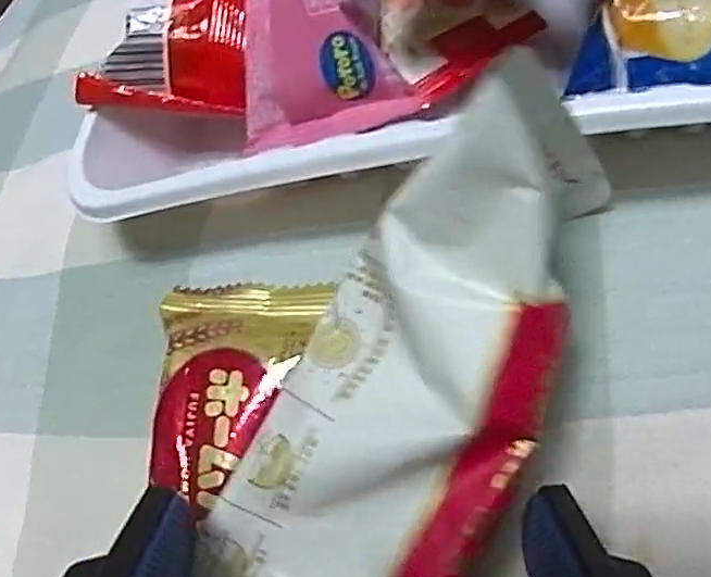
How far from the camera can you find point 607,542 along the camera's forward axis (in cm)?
11.4

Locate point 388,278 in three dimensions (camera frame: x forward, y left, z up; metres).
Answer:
(0.113, -0.006, 0.002)

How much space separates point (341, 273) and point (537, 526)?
0.265ft

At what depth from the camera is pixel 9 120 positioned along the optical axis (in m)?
0.25

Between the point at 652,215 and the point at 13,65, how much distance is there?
27.7 cm

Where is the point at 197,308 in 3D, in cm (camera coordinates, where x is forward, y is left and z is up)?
(14.0, 3.4, -0.4)

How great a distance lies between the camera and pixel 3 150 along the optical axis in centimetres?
23.6

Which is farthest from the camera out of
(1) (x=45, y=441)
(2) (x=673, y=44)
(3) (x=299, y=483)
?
(1) (x=45, y=441)

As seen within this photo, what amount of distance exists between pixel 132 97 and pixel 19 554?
0.13 metres

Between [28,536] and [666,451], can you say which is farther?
[28,536]

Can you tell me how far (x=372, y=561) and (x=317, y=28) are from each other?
0.413 ft

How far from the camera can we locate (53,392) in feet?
0.56

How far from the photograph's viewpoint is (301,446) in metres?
0.11

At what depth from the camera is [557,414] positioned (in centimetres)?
12.9

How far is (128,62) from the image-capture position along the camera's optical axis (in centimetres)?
18.3

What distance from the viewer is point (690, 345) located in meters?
0.12

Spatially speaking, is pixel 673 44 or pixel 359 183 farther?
pixel 359 183

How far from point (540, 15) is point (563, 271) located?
0.07 m

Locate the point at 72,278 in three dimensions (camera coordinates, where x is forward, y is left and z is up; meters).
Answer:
(0.191, 0.086, 0.004)

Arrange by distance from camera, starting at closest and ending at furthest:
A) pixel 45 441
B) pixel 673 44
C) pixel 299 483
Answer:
1. pixel 299 483
2. pixel 673 44
3. pixel 45 441

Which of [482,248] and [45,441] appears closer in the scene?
[482,248]

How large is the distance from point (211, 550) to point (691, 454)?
93mm

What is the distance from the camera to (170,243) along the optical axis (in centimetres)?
18.6
